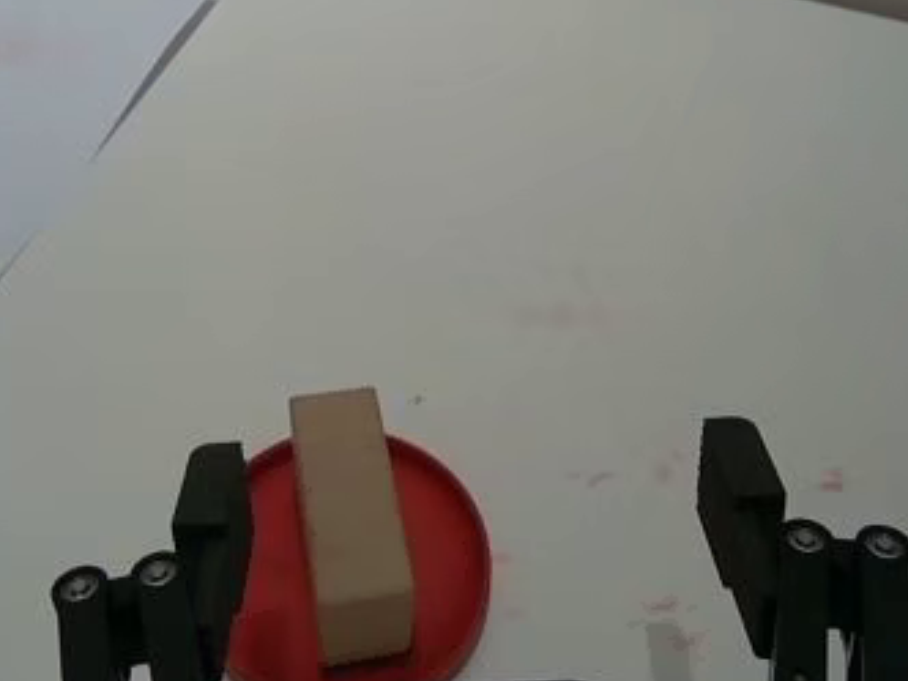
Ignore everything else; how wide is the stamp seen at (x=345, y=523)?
1.8 cm.
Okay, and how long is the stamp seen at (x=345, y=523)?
5.1 cm.
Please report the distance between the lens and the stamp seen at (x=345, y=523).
20.1 cm.
